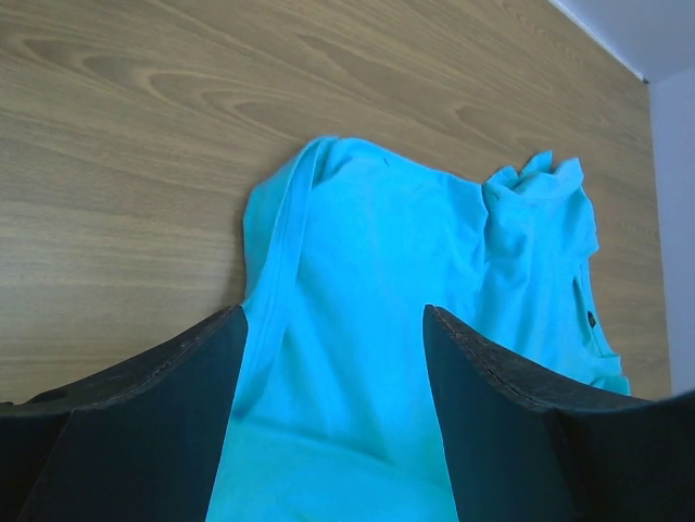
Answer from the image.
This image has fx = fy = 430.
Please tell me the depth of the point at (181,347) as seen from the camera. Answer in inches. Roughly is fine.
Around 4 inches
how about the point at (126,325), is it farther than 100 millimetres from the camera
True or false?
True
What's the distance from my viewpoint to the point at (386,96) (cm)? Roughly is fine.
Around 39 centimetres
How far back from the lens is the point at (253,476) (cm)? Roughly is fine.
Around 26 centimetres
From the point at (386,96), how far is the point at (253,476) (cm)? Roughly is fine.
Around 33 centimetres
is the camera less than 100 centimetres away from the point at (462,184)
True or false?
True
